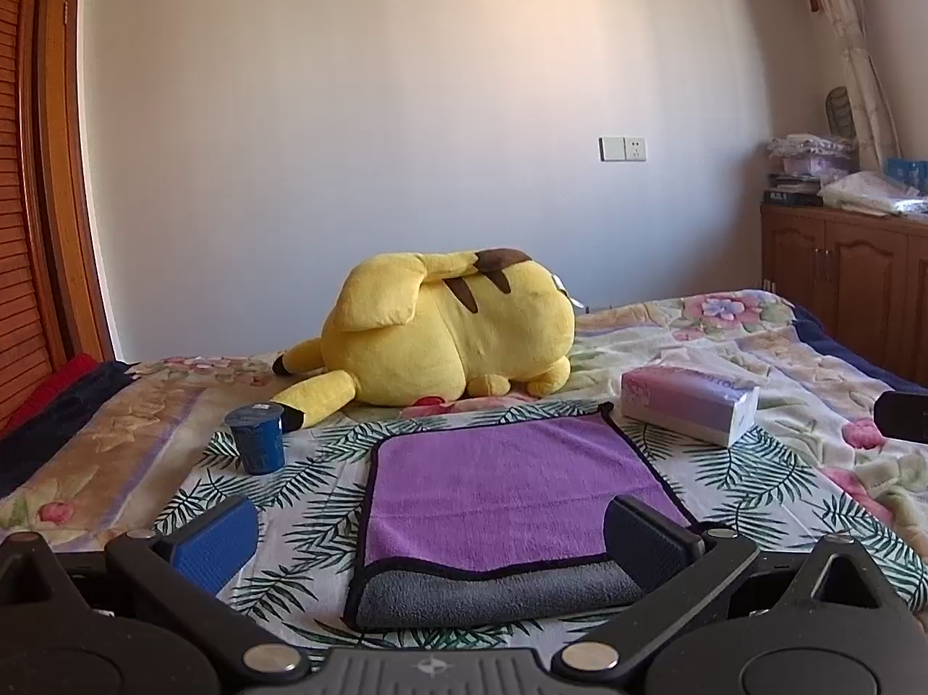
Prompt: To carry something from the tissue pack at [691, 403] over to the yellow plush toy at [452, 331], which direction in the camera image does the arm travel, left or right?
Response: left

Prompt: If a divider is placed between the yellow plush toy at [452, 331] and the blue cup at [258, 439], on which side of it in the image does the yellow plush toy at [452, 331] end up, left or right?
Response: right

Prompt: Scanning this image right to left, as in Arabic, would you reach the tissue pack at [691, 403] before or after the centre?
Response: before

Prompt: Would the test x > width / 2 evaluate to true for the blue cup at [258, 439]?
Response: no

Prompt: To fill a windowsill from end to end, which would you need a smaller number of, the tissue pack at [691, 403] or the yellow plush toy at [452, 331]?
Response: the yellow plush toy

